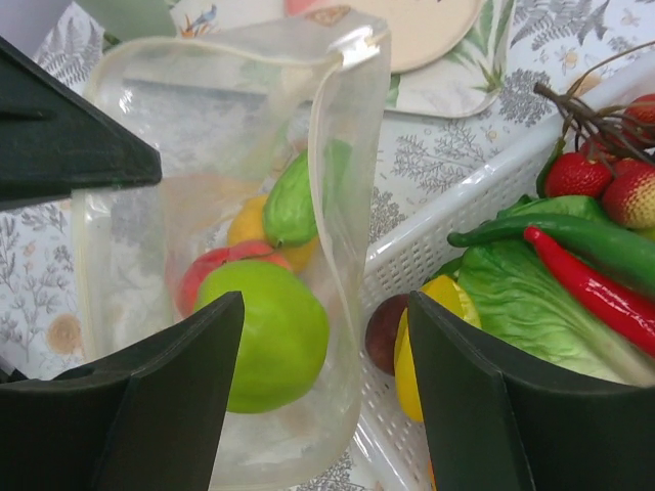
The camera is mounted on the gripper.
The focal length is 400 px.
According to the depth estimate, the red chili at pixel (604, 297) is 0.23 metres from the camera.
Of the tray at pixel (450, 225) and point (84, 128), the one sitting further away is the tray at pixel (450, 225).
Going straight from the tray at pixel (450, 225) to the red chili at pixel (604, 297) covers 0.10 metres.
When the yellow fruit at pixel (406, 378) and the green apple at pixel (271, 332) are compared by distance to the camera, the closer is the green apple.
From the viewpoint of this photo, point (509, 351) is 0.09 metres away.
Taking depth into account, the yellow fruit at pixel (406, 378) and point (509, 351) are 0.18 metres apart.
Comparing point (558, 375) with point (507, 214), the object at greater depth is point (507, 214).
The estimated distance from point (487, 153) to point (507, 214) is 0.12 metres.
